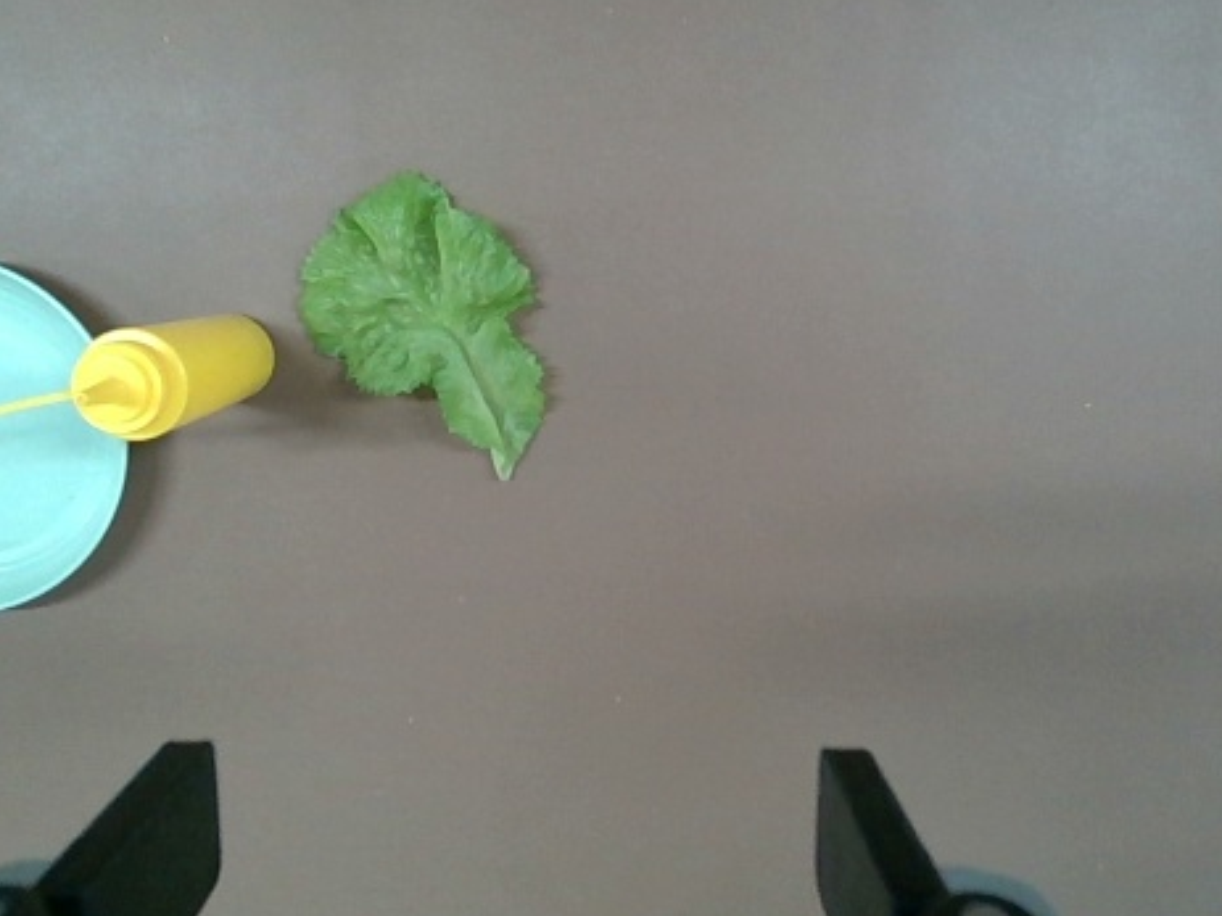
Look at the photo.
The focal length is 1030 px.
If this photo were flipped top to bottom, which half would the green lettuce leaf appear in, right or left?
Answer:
left
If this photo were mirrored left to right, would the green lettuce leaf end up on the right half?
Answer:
yes
